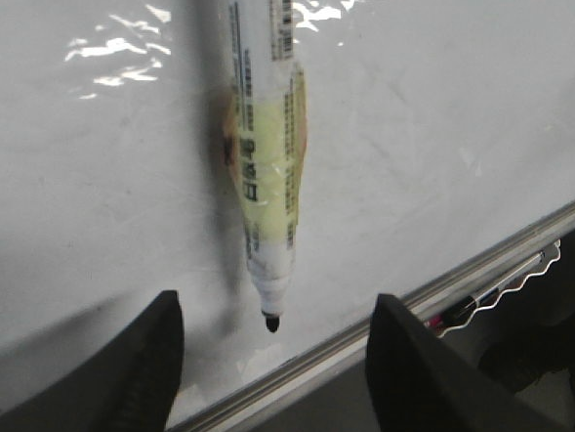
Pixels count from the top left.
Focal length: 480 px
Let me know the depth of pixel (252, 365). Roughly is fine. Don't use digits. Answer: twenty centimetres
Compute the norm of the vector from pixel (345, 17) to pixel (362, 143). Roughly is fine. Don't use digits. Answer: five centimetres
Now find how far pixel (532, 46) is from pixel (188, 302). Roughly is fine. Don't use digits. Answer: twenty-one centimetres
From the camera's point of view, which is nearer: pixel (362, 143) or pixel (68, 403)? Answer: pixel (68, 403)
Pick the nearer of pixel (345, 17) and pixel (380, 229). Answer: pixel (345, 17)
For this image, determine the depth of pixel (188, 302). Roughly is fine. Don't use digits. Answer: seventeen centimetres
